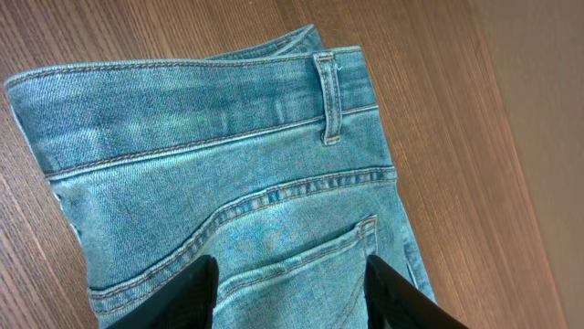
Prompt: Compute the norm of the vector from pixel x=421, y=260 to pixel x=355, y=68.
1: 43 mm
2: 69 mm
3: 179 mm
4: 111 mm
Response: 3

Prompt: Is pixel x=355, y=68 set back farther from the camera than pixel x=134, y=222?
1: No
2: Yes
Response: 2

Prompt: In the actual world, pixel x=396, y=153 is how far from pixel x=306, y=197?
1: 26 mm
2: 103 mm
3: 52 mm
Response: 2

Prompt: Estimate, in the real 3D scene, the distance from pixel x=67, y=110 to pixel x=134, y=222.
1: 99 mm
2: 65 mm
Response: 2

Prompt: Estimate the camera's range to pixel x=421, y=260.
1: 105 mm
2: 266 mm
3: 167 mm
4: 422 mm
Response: 2

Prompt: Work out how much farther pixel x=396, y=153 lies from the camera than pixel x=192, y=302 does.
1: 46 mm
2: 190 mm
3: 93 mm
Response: 2

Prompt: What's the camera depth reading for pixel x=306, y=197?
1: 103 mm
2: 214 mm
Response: 2

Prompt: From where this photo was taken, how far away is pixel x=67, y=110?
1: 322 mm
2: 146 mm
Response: 2

